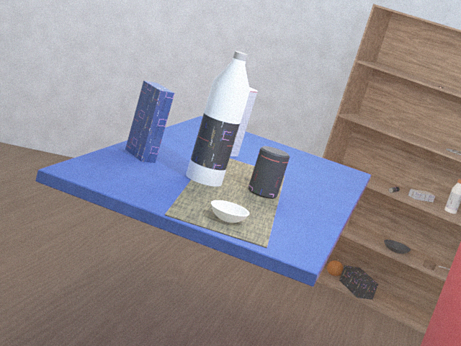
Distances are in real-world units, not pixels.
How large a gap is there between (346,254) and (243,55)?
1994mm

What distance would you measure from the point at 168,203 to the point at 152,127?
29.3 cm

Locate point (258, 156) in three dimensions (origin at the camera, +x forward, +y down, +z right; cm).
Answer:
(188.4, -4.0, 6.7)

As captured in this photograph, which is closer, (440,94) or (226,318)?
(226,318)

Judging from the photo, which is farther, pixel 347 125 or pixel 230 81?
pixel 347 125

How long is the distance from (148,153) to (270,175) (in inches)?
11.58

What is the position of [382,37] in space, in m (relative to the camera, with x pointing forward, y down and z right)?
(3.437, -0.587, 0.656)

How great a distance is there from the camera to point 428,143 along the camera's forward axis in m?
3.297

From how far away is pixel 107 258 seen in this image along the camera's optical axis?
3.022 m

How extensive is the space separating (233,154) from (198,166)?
1.266ft

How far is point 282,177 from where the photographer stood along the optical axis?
6.193 ft

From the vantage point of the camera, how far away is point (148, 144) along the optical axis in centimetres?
188.0

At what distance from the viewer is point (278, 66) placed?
14.051ft

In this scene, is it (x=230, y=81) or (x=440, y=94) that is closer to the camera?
(x=230, y=81)

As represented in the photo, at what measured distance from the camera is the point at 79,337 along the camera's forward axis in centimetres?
238.3

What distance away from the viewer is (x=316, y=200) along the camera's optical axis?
6.612 ft

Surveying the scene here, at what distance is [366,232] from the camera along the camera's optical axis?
350.2 centimetres

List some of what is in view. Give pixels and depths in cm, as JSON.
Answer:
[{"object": "can", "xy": [269, 172], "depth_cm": 186.7}, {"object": "bowl", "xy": [229, 211], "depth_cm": 166.6}]
